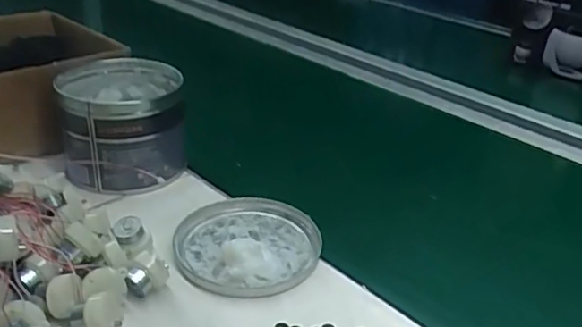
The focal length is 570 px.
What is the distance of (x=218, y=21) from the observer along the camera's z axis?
1221mm

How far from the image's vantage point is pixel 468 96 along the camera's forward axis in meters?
0.861

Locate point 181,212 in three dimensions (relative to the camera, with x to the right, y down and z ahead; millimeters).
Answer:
(-103, 46, 533)

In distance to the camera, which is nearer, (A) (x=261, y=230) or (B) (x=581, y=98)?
(A) (x=261, y=230)

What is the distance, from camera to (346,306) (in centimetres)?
44.5

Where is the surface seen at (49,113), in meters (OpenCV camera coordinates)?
(-0.230, -0.047, 0.540)

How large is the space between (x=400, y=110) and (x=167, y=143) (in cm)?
64.1

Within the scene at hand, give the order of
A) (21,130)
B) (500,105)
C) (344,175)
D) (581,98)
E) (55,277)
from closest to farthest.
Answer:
(55,277), (21,130), (500,105), (581,98), (344,175)

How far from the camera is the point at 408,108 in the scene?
1.099m

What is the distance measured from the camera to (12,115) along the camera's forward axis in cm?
52.8

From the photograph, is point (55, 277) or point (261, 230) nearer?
point (55, 277)

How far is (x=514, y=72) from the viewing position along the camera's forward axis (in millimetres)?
1079

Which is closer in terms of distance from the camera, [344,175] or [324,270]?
[324,270]

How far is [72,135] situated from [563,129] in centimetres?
61.7

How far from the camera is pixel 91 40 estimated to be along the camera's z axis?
691 mm

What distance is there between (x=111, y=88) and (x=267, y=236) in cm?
25.7

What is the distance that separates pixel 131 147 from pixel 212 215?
0.339 ft

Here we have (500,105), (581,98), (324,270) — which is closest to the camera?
(324,270)

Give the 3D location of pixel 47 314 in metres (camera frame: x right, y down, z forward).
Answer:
(-0.172, 0.107, 0.402)

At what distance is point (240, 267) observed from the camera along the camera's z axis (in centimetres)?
47.0

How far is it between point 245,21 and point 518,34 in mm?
529

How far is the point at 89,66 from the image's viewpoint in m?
0.602

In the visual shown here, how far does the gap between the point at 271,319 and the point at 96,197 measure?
23.7cm
